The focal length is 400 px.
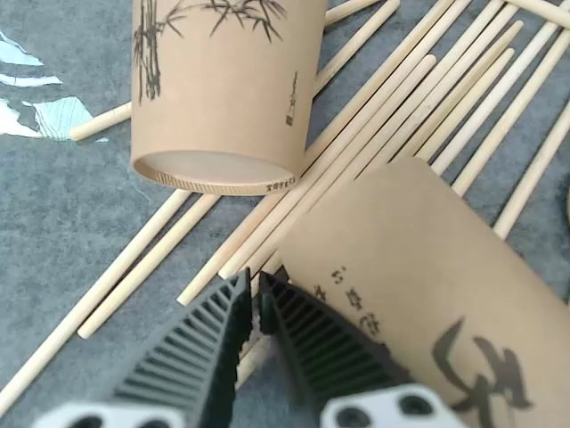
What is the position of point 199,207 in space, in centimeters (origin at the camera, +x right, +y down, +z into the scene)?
(-2.7, -0.1, 13.9)

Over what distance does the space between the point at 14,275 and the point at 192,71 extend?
0.097 meters

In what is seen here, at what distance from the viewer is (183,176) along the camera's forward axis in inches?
5.04

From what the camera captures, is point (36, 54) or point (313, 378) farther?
point (36, 54)

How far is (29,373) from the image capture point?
5.08 inches

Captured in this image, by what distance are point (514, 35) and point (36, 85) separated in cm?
17.7

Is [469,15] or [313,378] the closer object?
[313,378]

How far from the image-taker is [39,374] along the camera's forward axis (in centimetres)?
13.1

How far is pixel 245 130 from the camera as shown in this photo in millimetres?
93

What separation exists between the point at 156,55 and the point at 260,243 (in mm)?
69

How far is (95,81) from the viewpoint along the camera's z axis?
149mm

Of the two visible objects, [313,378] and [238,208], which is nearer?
[313,378]

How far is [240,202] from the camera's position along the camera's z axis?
0.468 ft

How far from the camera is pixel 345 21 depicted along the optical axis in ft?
0.513

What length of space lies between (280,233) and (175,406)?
71 mm

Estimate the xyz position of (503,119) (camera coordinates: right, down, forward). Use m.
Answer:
(0.081, -0.033, 0.147)

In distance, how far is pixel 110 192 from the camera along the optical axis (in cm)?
14.2
